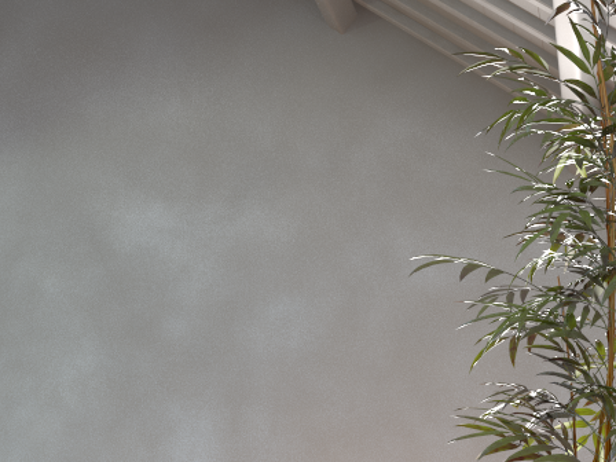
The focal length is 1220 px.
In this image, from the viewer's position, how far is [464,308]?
26.0ft

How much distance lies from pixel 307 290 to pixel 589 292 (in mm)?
5015

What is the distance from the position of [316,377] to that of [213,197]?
1.46 meters

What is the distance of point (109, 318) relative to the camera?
334 inches

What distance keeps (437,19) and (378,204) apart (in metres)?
1.31

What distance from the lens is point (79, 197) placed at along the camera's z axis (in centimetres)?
877

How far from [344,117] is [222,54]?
1026mm

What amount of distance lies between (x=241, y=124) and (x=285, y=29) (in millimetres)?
749

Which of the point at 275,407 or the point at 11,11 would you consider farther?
the point at 11,11

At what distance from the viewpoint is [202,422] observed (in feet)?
26.8

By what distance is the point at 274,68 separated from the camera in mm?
8681

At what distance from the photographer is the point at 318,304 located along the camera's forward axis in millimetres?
8173

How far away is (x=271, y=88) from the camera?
864 cm

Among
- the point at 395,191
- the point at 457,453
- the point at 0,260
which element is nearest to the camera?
the point at 457,453

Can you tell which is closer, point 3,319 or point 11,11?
point 3,319

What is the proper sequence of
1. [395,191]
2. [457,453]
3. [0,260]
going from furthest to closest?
1. [0,260]
2. [395,191]
3. [457,453]

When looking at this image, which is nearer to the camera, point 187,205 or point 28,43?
point 187,205

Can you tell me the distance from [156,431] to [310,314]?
128 cm

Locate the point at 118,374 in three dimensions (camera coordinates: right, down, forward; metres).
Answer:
(-1.26, 0.97, 8.37)

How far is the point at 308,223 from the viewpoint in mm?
8328

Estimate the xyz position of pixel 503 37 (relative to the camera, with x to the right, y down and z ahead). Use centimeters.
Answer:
(115, -114, 713)

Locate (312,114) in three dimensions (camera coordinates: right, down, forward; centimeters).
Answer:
(4, -80, 852)

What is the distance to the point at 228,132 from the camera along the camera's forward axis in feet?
28.3
